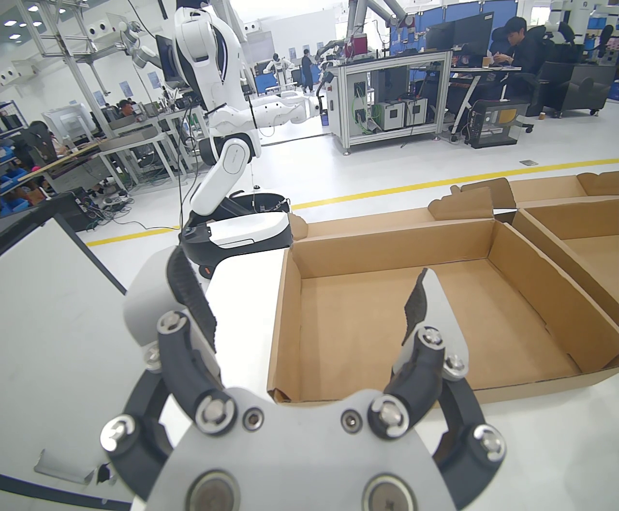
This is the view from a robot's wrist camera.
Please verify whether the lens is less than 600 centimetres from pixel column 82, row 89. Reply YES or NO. YES
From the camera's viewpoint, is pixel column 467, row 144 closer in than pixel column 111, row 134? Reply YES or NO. YES
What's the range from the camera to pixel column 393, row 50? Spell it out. Two hundred eighty-two centimetres
